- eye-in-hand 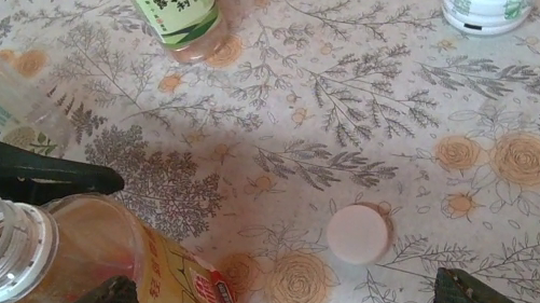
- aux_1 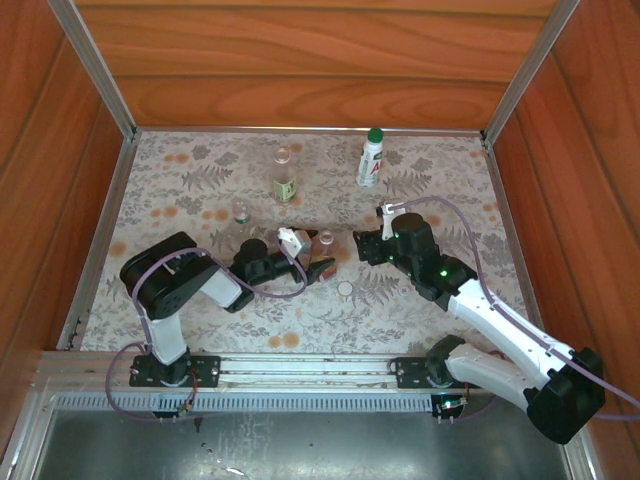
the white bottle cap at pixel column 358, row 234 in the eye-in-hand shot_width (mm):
39
